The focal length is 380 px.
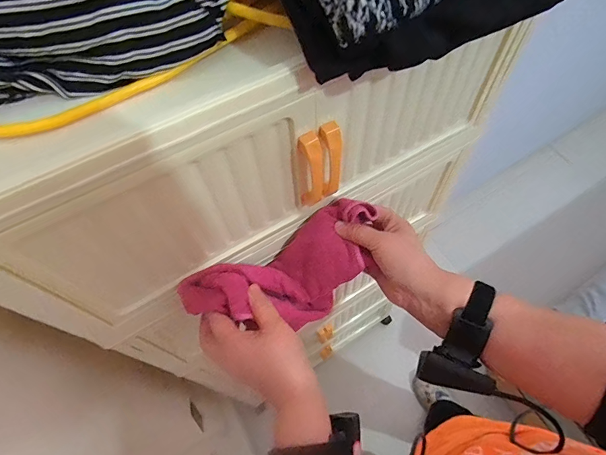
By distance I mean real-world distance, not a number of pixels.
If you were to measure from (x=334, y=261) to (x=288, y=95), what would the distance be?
0.693 feet

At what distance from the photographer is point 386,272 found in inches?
15.88

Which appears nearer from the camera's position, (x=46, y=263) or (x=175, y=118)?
(x=175, y=118)

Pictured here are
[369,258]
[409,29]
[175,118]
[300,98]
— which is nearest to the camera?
[409,29]

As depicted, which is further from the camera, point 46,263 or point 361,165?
point 361,165

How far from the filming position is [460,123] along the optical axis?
49.5 cm

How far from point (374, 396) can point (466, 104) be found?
1.23m

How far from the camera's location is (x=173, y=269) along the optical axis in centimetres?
40.5

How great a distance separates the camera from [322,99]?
1.001ft

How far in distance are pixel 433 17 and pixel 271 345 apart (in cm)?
30.3

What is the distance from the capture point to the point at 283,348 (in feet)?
1.22

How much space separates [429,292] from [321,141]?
18.3 cm

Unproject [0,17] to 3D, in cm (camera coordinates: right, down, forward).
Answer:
(-18.9, -13.2, 24.5)

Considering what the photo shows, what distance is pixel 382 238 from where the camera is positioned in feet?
1.34

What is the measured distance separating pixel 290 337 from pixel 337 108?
221 millimetres

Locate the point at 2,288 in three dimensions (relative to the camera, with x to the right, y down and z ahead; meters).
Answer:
(-0.216, 0.044, 0.289)

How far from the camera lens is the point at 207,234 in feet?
1.26

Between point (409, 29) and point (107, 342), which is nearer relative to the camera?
point (409, 29)

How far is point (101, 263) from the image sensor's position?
33.4cm

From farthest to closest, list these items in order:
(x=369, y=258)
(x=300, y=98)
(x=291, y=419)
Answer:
(x=369, y=258)
(x=291, y=419)
(x=300, y=98)

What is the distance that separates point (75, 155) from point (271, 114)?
0.441ft

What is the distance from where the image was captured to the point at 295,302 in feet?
1.51

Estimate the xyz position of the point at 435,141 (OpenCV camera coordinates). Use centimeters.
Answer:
(17.4, -11.3, 49.3)
